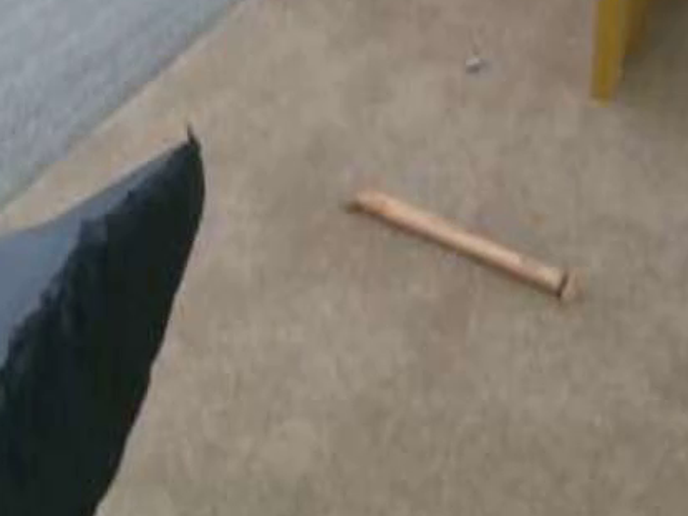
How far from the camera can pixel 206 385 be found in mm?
715

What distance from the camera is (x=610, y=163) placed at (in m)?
0.873

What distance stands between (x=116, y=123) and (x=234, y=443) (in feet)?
1.500

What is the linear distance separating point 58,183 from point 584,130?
597 mm

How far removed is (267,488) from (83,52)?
0.691 metres

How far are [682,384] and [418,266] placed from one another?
0.261 meters

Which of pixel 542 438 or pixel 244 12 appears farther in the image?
pixel 244 12

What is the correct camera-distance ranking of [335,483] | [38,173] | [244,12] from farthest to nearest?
[244,12], [38,173], [335,483]

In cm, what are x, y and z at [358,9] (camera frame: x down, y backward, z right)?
(-27.6, -118.2, 2.4)

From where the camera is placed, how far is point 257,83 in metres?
1.058

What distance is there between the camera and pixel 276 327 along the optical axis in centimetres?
75.2

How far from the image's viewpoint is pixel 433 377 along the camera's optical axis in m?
0.691

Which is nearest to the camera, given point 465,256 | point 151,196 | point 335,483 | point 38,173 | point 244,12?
point 151,196

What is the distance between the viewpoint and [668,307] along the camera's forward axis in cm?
71.3

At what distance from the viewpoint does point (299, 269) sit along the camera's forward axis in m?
0.802

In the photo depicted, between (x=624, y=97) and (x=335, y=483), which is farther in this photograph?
(x=624, y=97)

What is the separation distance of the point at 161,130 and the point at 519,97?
17.11 inches

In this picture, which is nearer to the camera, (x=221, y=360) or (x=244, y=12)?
(x=221, y=360)

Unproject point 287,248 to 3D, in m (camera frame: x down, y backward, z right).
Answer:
(-0.009, -0.827, -0.053)

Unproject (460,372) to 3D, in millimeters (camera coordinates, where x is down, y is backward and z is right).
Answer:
(73, -690, 101)

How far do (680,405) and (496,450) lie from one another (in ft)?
0.515

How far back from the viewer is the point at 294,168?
3.005 feet

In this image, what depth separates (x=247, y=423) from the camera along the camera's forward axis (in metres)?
0.682
